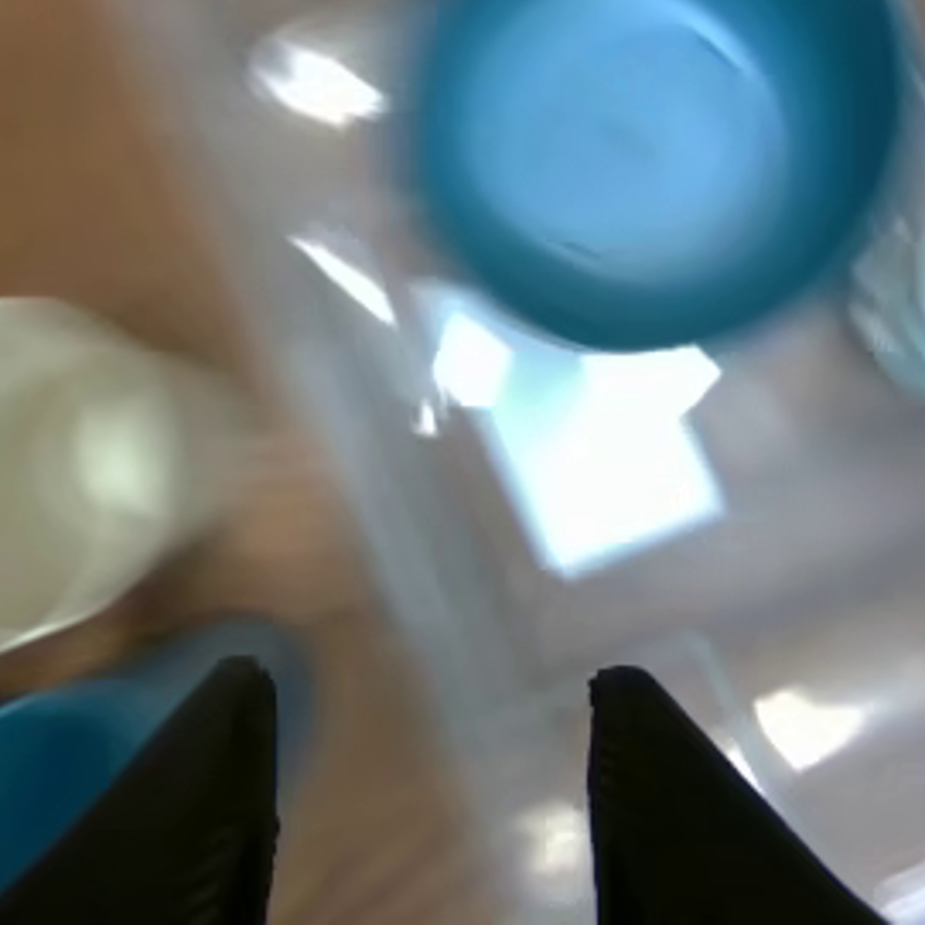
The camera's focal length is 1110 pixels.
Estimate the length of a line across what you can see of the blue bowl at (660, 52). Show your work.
Real size: about 16.0 cm
Opposite edges: (423, 30), (887, 169)
Size in pixels = sqrt((887 - 423)^2 + (169 - 30)^2) = 484 px
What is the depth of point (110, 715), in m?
0.283
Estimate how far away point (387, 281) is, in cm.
44.8
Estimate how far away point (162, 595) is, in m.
0.447
